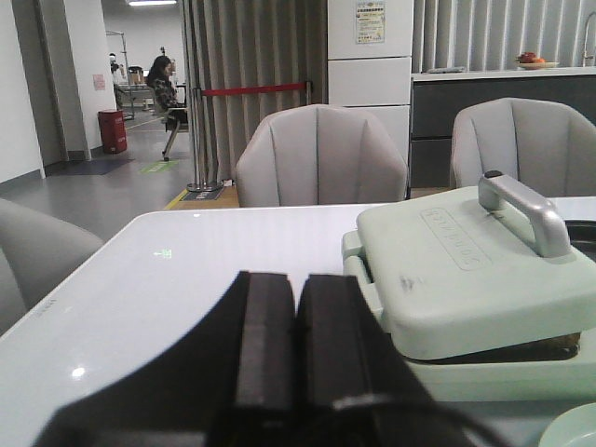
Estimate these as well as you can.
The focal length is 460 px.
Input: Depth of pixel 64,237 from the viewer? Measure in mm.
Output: 748
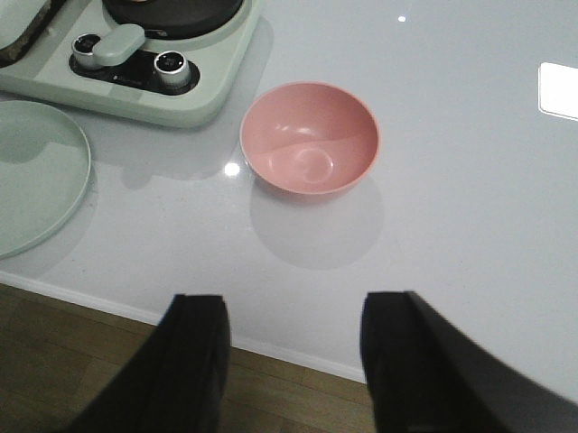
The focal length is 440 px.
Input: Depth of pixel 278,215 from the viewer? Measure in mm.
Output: 447
